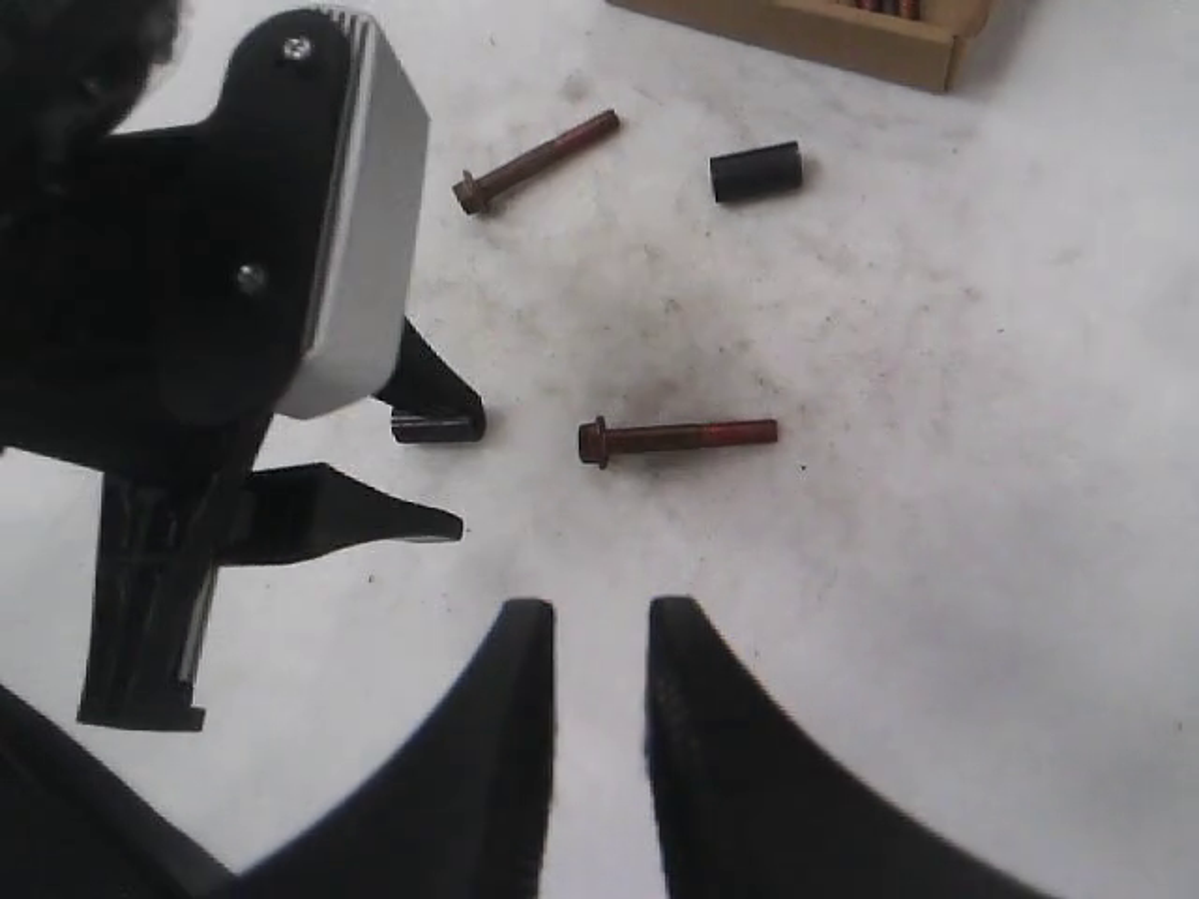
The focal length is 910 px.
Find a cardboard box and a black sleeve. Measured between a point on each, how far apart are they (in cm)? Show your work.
Cardboard box: at (825, 29), depth ≈ 33.6 cm
Black sleeve: at (754, 173), depth ≈ 34.6 cm
Difference across the image ≈ 5.5 cm
Depth difference = 34.6 − 33.6 = 1.0 cm
Straight-line distance = √(difference across the image² + depth difference²) = √(5.5² + 1.0²) = 5.6 cm
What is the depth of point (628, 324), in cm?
36.2
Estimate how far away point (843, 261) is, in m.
0.345
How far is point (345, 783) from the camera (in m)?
0.354
